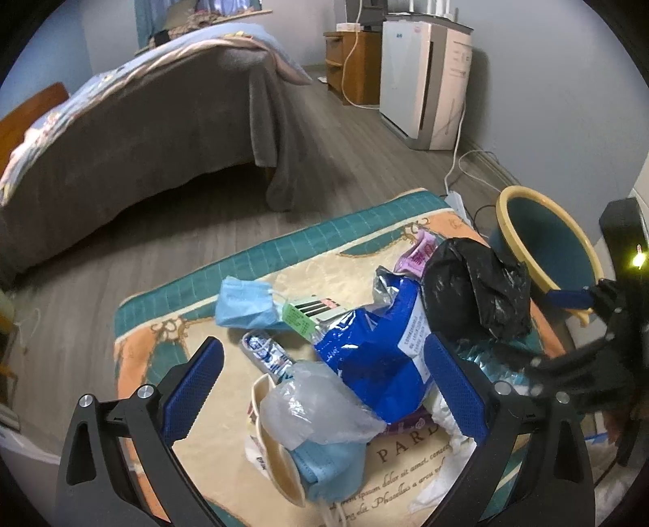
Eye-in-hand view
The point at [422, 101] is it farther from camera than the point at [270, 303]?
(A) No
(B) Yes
B
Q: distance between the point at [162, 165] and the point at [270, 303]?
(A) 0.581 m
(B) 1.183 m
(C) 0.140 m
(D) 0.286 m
A
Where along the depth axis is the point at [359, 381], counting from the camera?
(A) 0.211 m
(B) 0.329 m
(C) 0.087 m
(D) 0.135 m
D
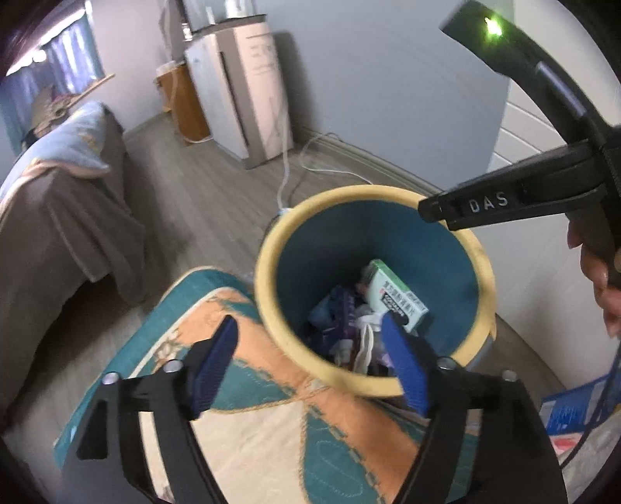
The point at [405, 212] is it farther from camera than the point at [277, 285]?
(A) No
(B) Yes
B
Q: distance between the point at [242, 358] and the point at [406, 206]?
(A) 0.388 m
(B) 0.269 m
B
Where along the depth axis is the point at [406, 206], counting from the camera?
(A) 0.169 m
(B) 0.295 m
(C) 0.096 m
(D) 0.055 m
B
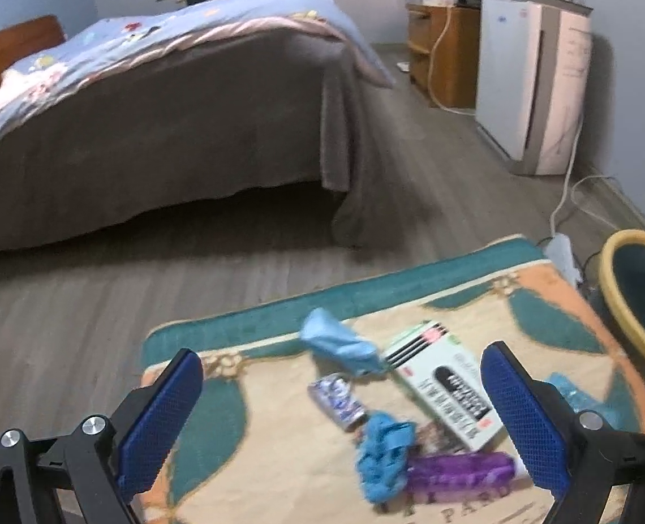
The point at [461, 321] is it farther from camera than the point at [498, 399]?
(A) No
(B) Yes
B
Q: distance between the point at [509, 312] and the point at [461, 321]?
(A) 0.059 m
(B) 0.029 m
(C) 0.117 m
A
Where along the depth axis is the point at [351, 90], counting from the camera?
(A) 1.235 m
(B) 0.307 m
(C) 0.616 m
C
